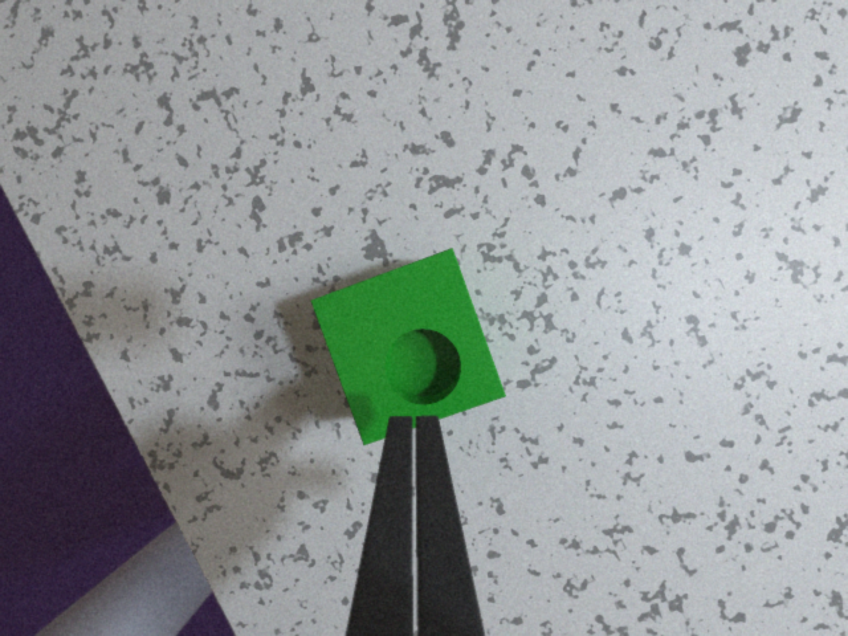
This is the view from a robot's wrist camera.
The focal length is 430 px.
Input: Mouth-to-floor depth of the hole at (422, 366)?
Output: 16 mm.
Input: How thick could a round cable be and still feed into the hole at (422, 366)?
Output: 30 mm.
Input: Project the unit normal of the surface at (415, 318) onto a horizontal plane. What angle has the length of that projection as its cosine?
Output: 90 degrees.
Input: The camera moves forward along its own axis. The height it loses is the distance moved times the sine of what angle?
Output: 86 degrees.
